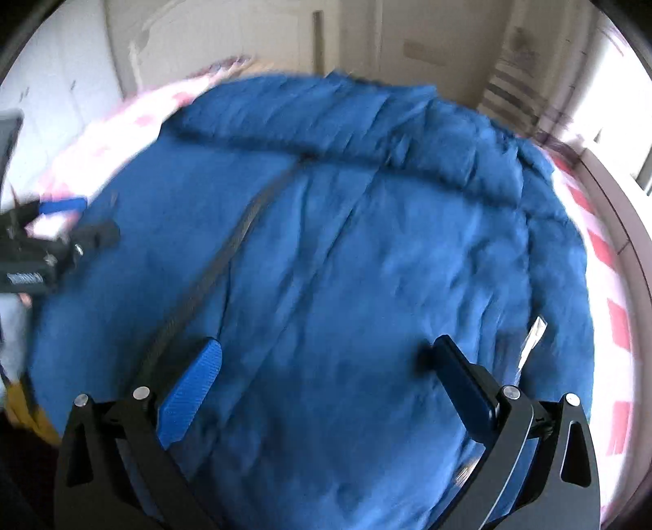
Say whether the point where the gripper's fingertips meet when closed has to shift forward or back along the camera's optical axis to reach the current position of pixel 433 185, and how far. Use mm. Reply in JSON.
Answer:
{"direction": "forward", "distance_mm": 28}

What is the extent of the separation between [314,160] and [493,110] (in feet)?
2.48

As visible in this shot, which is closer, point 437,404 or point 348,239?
point 437,404

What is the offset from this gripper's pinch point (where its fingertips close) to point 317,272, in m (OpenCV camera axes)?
(-0.006, -0.036, -0.001)

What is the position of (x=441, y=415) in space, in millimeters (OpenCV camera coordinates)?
(51, 65, 90)

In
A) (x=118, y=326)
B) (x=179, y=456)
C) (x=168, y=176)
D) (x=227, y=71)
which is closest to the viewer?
(x=179, y=456)

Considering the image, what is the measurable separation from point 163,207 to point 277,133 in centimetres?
11.5

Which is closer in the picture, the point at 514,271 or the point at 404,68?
the point at 514,271

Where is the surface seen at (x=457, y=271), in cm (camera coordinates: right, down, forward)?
(7.0, 0.0, 12.4)

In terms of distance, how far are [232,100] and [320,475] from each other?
0.32 metres

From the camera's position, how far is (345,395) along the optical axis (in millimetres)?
98

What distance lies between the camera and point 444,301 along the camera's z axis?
0.384ft

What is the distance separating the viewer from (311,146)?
185mm

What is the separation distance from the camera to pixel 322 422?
9.2cm

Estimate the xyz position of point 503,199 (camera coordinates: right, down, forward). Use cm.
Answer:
(12.8, -5.2, 14.6)

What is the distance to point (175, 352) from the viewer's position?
105 millimetres

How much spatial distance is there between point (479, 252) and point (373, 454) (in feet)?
0.39

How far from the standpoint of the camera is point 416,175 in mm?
163

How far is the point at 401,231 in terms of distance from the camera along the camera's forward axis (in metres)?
0.13

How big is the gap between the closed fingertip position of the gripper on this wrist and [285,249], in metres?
0.05

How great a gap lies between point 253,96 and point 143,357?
10.15 inches

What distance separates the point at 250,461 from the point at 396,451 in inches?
2.46

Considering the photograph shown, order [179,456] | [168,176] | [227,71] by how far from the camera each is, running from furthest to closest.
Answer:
[227,71]
[168,176]
[179,456]

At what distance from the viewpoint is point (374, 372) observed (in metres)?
0.10

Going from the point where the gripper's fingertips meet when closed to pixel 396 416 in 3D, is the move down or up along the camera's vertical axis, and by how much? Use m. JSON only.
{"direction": "down", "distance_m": 0.026}

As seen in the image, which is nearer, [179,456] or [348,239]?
[179,456]

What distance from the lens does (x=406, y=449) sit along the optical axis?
8.3cm
